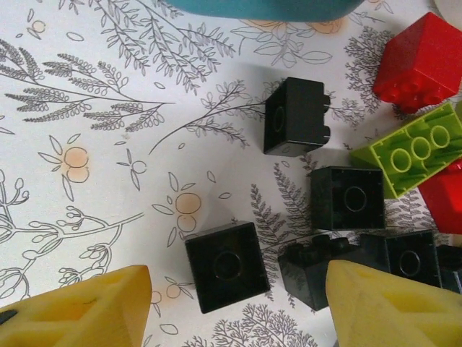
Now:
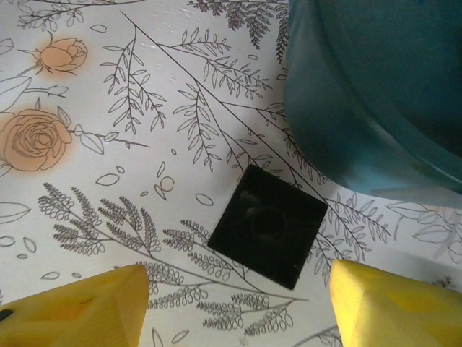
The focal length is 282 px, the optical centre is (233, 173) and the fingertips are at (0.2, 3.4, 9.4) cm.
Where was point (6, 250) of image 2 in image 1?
out of view
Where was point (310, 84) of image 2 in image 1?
out of view
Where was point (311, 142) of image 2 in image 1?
out of view
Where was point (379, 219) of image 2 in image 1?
[225, 41]
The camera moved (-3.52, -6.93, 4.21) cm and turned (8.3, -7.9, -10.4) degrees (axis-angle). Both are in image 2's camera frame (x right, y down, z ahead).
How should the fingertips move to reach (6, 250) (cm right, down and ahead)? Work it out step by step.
Match in image 1: out of view, so can't triangulate
Depth by eye: about 10.3 cm
Right of the camera = (x - centre x) * depth / focal length = (6 - 233) * 10.3 / 282 = -8.3 cm
Down from the camera = (y - centre y) * depth / focal length = (250 - 173) * 10.3 / 282 = 2.8 cm
From the fingertips = (right, down, depth) - fingertips = (-8.3, 2.8, 10.3) - (0.2, 3.4, 9.4) = (-8.5, -0.6, 0.9) cm
Between the fingers? no
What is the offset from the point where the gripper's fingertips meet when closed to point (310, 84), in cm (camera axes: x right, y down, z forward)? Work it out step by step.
Match in image 1: out of view, so can't triangulate
Depth by eye: about 7.9 cm
Right of the camera = (x - centre x) * depth / focal length = (310 - 233) * 7.9 / 282 = 2.2 cm
Down from the camera = (y - centre y) * depth / focal length = (84 - 173) * 7.9 / 282 = -2.5 cm
From the fingertips = (right, down, depth) - fingertips = (2.2, -2.5, 7.9) - (0.2, 3.4, 9.4) = (2.0, -5.9, -1.5) cm
Between the fingers? no
